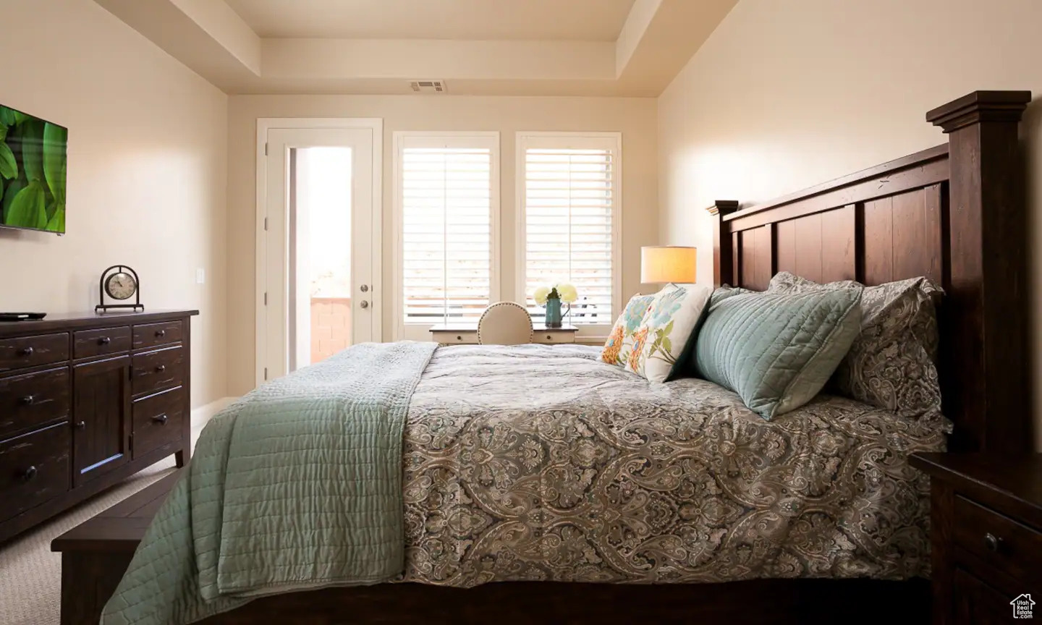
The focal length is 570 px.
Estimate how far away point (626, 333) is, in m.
2.656
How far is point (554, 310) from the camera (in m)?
4.504
